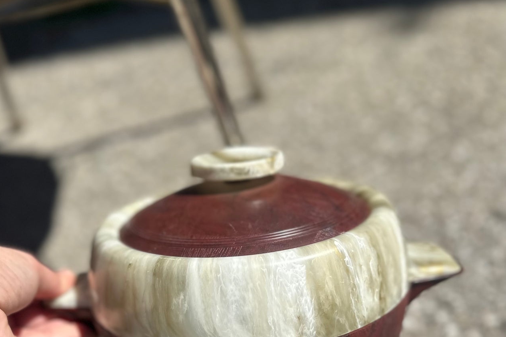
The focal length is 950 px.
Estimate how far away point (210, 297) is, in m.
0.608
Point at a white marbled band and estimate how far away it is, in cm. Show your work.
Pixel: (249, 288)
Opposite edges: (94, 301), (406, 274)
Apparent span = sqrt((406 - 94)^2 + (301 - 274)^2) = 313 px
Physical span ≈ 20.2 cm
Depth = focal length * physical span / apparent span = 950 * 20.2 / 313 = 61.3 cm
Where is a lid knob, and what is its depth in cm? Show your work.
Pixel: (238, 163)
Opposite edges: (191, 167), (284, 159)
Apparent span = sqrt((284 - 191)^2 + (167 - 159)^2) = 93 px
Physical span ≈ 6.5 cm
Depth = focal length * physical span / apparent span = 950 * 6.5 / 93 = 66.4 cm
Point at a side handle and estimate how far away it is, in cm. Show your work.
Pixel: (428, 266)
Opposite edges: (408, 276), (451, 255)
Apparent span = sqrt((451 - 408)^2 + (276 - 255)^2) = 48 px
Physical span ≈ 3.4 cm
Depth = focal length * physical span / apparent span = 950 * 3.4 / 48 = 67.3 cm
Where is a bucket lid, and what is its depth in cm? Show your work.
Pixel: (243, 210)
Opposite edges: (122, 226), (363, 199)
Apparent span = sqrt((363 - 122)^2 + (226 - 199)^2) = 243 px
Physical span ≈ 16.5 cm
Depth = focal length * physical span / apparent span = 950 * 16.5 / 243 = 64.5 cm
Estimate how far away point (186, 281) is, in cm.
61.2
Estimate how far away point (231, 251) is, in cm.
61.6
